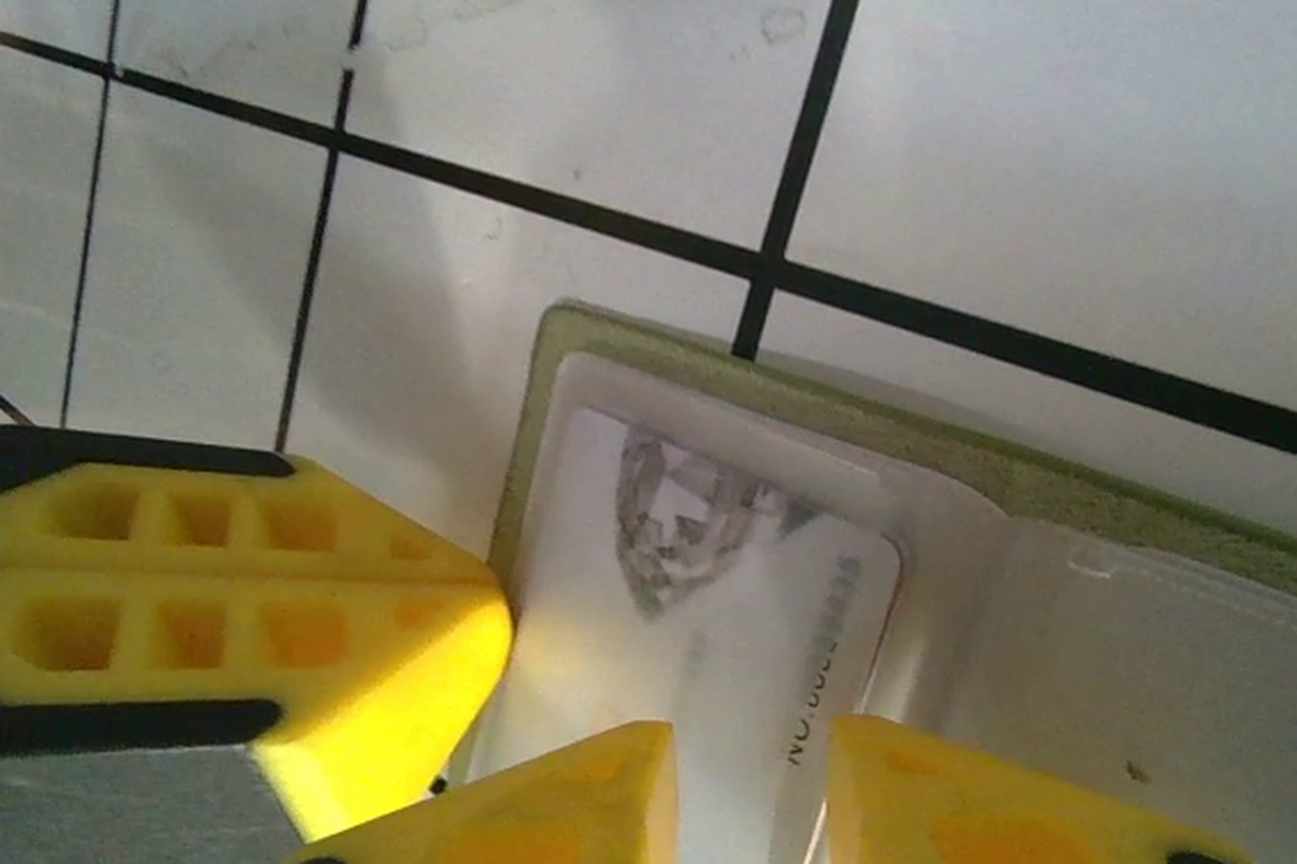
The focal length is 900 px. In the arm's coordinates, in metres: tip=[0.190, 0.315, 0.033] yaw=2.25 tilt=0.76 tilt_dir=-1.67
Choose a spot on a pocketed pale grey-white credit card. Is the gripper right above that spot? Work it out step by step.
Pocketed pale grey-white credit card: at (691, 596)
Where the gripper would land: (807, 736)
Error right in the image: about -0.017 m
Error up in the image: about 0.015 m
Image right, in the arm's axes = (cos(yaw), sin(yaw)) = (cos(2.25), sin(2.25)) = (-0.628, 0.778)
Image up, in the arm's axes = (-sin(yaw), cos(yaw)) = (-0.778, -0.628)
Move = error right * image right + error up * image up = -0.017 * (-0.628, 0.778) + 0.015 * (-0.778, -0.628) = (-0.001, -0.023) m
New position = tip + move = (0.190, 0.315) + (-0.001, -0.023) = (0.189, 0.292) m
Distance to move = sqrt((-0.001)^2 + (-0.023)^2) = 0.023 m
Lined up (within 0.02 m)? 0.023 >= 0.02, so no
